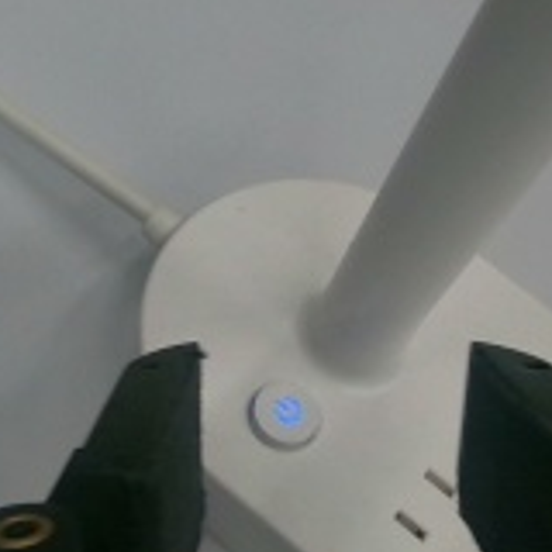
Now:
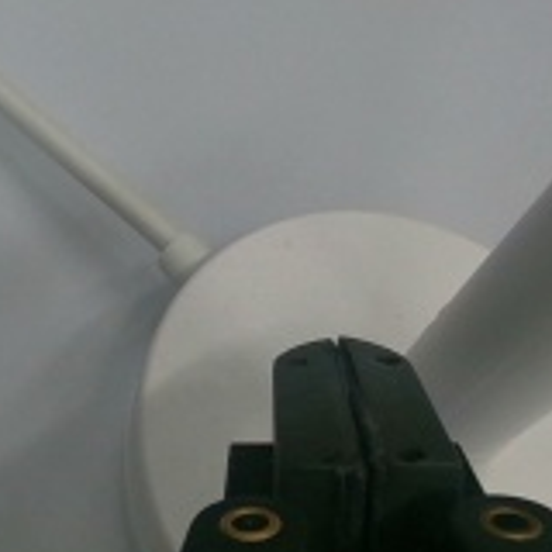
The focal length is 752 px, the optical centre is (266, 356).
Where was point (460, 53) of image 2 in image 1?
[382, 33]
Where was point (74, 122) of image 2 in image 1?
[60, 125]
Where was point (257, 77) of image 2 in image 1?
[208, 72]
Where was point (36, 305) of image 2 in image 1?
[47, 276]
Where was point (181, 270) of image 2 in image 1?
[159, 237]
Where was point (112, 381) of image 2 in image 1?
[114, 330]
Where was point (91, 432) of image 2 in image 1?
[102, 371]
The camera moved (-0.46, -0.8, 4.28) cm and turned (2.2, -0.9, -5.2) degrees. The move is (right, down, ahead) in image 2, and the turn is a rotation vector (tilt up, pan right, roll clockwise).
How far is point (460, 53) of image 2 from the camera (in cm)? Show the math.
Same point in image 1: (382, 33)
Lens distortion: small
Without the rotation = (382, 33) rotated by (-2.2, 0.9, 5.2) degrees = (419, 78)
Shift in x = 419 − 460 = -41 px
Pixels from centre = 419 − 266 = 153 px
Depth = (focal length × move right − pixels from centre × move ahead) ÷ shift = (752 × (-0.46) − 153 × 4.28) ÷ (-41) = (-345.92 − 654.84) ÷ (-41) = -1000.76 ÷ (-41) = 24.4 cm
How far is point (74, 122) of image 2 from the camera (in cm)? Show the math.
Same point in image 1: (60, 125)
Lens distortion: small
Without the rotation = (60, 125) rotated by (-2.2, 0.9, 5.2) degrees = (95, 140)
Shift in x = 95 − 74 = 21 px
Pixels from centre = 95 − 266 = -171 px
Depth = (focal length × move right − pixels from centre × move ahead) ÷ shift = (752 × (-0.46) − (-171) × 4.28) ÷ 21 = (-345.92 − (-731.88)) ÷ 21 = 385.96 ÷ 21 = 18.4 cm
